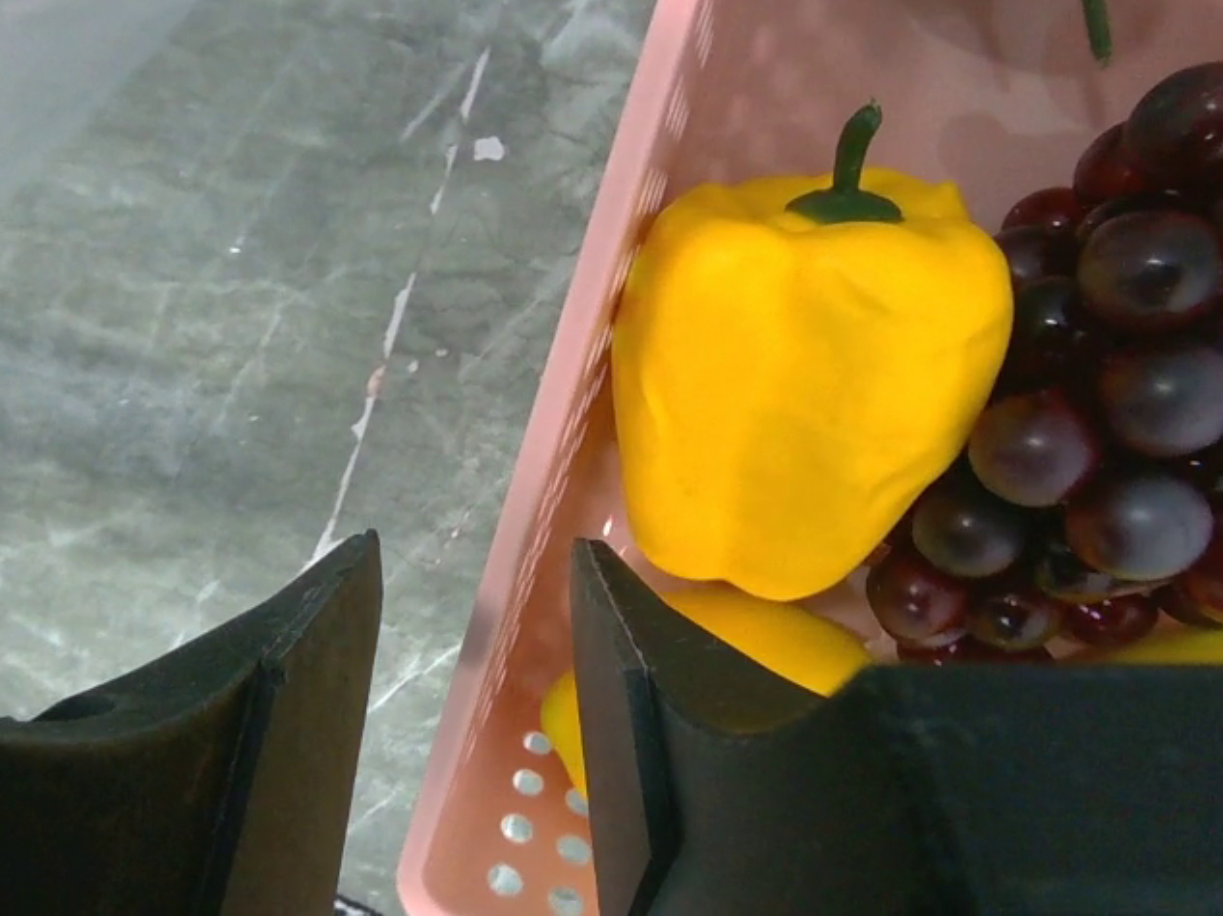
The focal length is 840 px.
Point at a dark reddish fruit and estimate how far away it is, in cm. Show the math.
Pixel: (1206, 120)
Endpoints: (1202, 64), (1202, 189)
Size in pixels = 189 - 64 = 125 px
Real size ~ 2.0 cm
Distance from the camera = focal length * real size / size in pixels = 840 * 2.0 / 125 = 13.4 cm
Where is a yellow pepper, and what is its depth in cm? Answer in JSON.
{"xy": [815, 323], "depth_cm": 14.2}
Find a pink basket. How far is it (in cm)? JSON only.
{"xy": [762, 66], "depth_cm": 19.4}
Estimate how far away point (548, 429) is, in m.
0.14
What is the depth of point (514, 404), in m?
0.23
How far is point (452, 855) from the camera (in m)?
0.19
